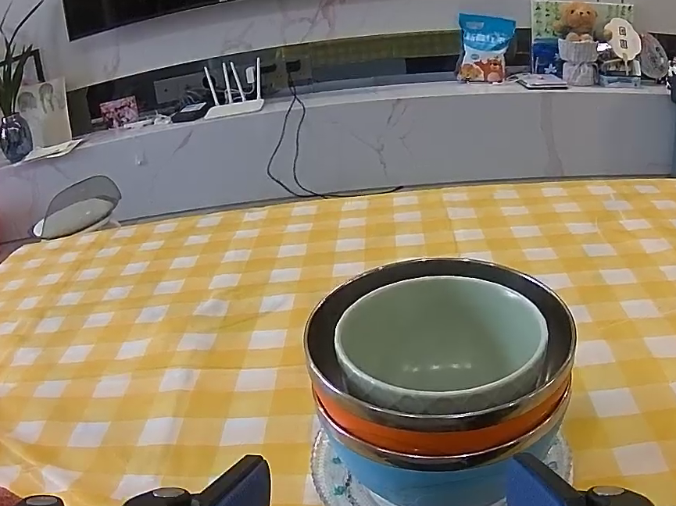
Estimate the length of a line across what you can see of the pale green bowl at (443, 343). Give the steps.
Real size ≈ 9.8 cm
Edges: (334, 344), (546, 344)
Size in pixels = 546 - 334 = 212 px
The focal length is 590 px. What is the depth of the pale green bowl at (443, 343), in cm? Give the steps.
Distance = focal length * real size / size in pixels = 590 * 9.8 / 212 = 27.3 cm
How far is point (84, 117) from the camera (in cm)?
195.9
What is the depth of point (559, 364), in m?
0.249
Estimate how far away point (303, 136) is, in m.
1.789
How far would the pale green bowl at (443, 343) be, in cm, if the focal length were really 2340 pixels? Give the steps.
Distance = focal length * real size / size in pixels = 2340 * 9.8 / 212 = 108.2 cm
